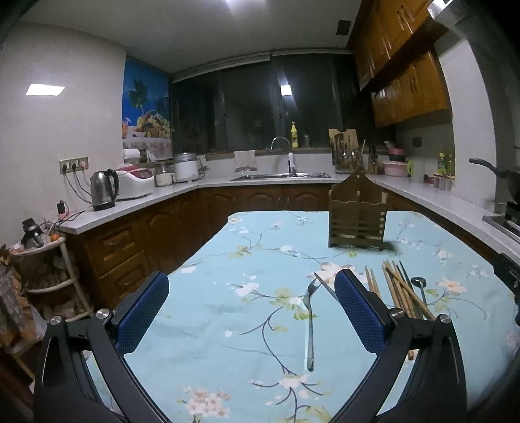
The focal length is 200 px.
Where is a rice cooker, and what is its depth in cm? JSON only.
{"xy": [185, 162], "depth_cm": 188.7}
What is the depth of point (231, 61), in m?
1.90
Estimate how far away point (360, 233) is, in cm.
43.1
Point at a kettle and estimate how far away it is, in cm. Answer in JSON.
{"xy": [103, 196], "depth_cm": 92.8}
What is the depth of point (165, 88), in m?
2.07
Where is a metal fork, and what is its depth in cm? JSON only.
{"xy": [311, 288], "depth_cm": 32.1}
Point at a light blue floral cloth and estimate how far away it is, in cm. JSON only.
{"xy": [223, 350], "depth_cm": 20.8}
